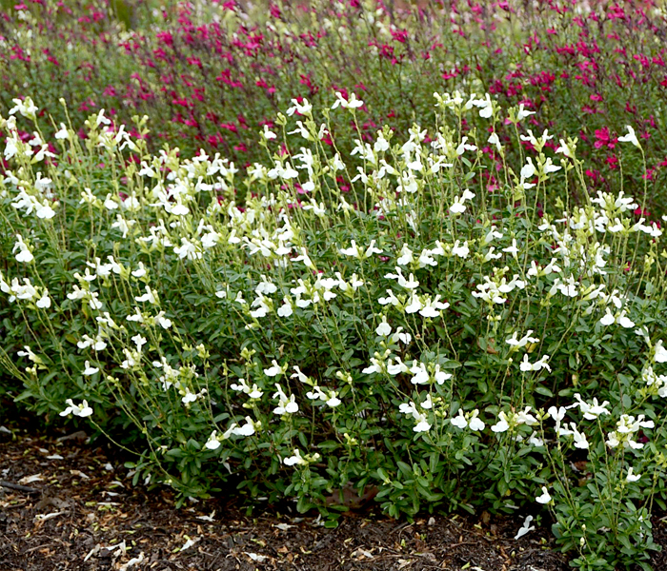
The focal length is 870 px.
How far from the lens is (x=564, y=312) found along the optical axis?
10.0 ft

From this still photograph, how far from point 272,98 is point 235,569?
372 centimetres

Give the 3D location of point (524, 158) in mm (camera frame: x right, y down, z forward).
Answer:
(1122, -747, 5121)

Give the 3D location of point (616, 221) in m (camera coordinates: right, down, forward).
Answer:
(0.95, -0.22, 2.92)

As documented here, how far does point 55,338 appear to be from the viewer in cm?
337

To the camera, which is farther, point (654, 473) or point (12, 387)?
point (12, 387)

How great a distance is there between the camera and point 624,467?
294cm

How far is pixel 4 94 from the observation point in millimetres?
7387

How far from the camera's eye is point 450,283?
3000mm

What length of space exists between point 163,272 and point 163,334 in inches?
9.8

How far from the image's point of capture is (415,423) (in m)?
2.84

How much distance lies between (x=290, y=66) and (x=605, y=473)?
14.1 feet

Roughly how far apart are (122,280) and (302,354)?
700 mm

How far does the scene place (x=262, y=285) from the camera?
2.99 m

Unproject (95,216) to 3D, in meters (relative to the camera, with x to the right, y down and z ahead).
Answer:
(-1.06, -0.31, 3.87)

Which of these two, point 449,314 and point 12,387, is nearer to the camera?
point 449,314

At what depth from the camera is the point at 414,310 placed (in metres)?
2.64

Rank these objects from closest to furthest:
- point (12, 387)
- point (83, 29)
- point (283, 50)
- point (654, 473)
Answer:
point (654, 473) → point (12, 387) → point (283, 50) → point (83, 29)

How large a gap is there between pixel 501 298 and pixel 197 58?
4.43 m

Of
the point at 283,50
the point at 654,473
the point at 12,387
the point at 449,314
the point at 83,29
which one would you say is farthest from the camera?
the point at 83,29

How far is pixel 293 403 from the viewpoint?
108 inches

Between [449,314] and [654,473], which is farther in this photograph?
[449,314]

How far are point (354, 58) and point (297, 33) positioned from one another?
4.97ft
